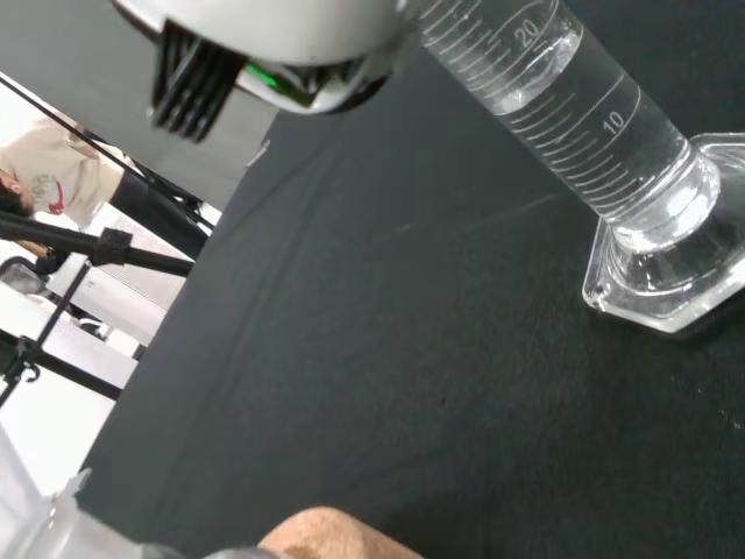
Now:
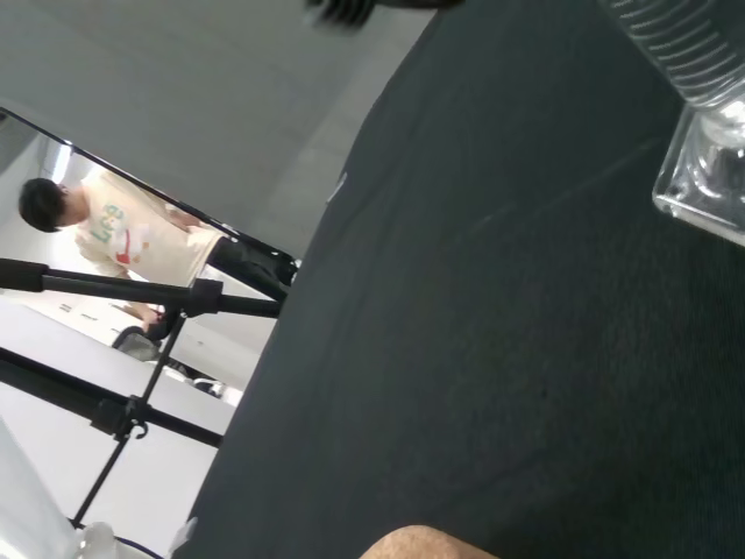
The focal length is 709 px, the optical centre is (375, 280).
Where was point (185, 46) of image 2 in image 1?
out of view
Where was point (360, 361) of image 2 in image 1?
[273, 340]
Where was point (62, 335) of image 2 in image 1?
out of view
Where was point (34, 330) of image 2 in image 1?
out of view
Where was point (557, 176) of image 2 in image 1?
[473, 203]
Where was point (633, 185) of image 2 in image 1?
[536, 230]
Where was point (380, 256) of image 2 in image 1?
[300, 239]
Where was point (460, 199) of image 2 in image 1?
[383, 201]
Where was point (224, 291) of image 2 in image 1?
[132, 244]
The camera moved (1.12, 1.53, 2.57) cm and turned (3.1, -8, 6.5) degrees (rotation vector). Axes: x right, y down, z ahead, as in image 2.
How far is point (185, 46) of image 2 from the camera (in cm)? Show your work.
Same point in image 1: out of view, so can't triangulate
Depth by eye: about 127.4 cm
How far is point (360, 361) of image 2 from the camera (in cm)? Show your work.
Same point in image 1: (273, 340)
Lens distortion: small
Corrected for the turn = (273, 340) rotated by (-3.1, 8, -6.5) degrees = (382, 384)
Disparity in y = 384 - 361 = 23 px
Pixels from centre = 384 - 280 = 104 px
Depth = (focal length * move down - pixels from centre * move ahead) / disparity = (709 * 1.53 - 104 * 2.57) / 23 = (1084.77 - 267.28) / 23 = 817.49 / 23 = 35.5 cm
